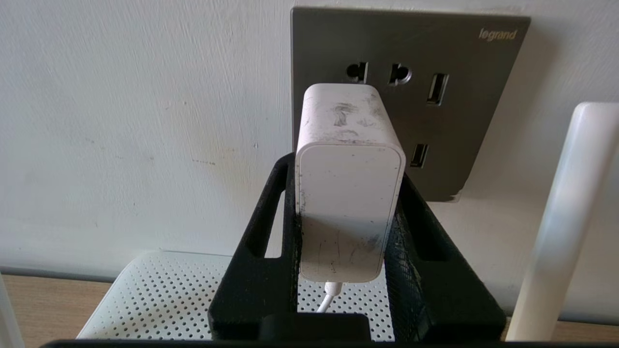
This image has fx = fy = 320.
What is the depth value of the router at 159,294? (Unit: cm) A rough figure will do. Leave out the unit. 20
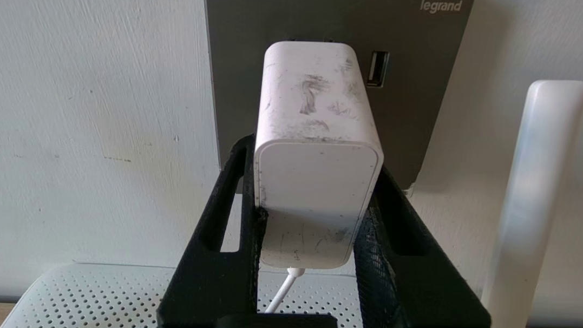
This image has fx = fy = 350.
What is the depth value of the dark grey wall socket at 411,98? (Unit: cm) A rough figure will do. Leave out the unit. 14
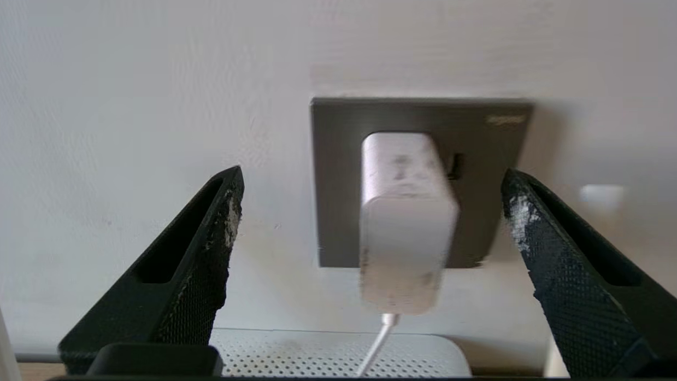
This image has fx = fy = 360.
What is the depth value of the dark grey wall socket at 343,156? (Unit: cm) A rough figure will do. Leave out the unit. 16
